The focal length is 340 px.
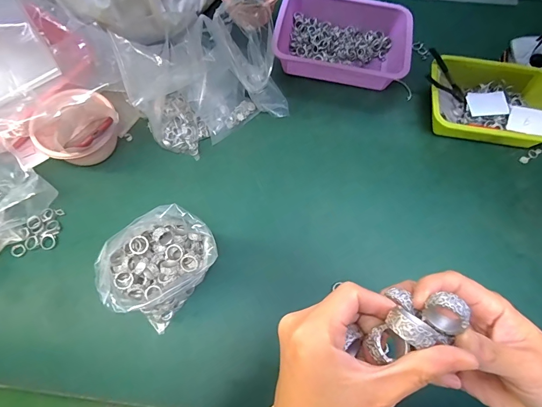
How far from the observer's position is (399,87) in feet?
2.661

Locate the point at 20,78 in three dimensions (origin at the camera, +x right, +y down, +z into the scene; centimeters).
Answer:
(-46.1, -23.1, 62.6)

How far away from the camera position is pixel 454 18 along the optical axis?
0.929 metres

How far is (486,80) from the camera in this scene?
784mm

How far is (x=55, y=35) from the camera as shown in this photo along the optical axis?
70.1 cm

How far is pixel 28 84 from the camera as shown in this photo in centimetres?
62.6

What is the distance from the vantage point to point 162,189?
26.77 inches

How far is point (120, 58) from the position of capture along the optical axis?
576 millimetres

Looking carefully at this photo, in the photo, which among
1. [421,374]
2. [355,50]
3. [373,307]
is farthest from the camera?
[355,50]

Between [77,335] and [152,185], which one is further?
[152,185]

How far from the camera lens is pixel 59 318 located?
1.899ft

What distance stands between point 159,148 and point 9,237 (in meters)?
0.312

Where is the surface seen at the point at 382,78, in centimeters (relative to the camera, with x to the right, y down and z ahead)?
(25.0, -28.0, 75.4)

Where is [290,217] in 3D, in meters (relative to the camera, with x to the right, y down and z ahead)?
(0.038, 0.028, 0.674)

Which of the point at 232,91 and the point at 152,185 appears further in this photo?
the point at 232,91

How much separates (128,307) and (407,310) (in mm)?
366

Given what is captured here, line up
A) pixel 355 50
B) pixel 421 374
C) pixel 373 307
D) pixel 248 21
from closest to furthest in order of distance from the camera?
pixel 421 374 < pixel 373 307 < pixel 248 21 < pixel 355 50

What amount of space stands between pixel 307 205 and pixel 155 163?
0.326 m

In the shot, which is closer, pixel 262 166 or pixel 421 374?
pixel 421 374

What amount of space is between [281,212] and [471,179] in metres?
0.413

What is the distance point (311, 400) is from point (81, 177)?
0.672 meters

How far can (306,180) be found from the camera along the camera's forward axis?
707 millimetres

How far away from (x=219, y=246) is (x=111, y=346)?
24.1 centimetres
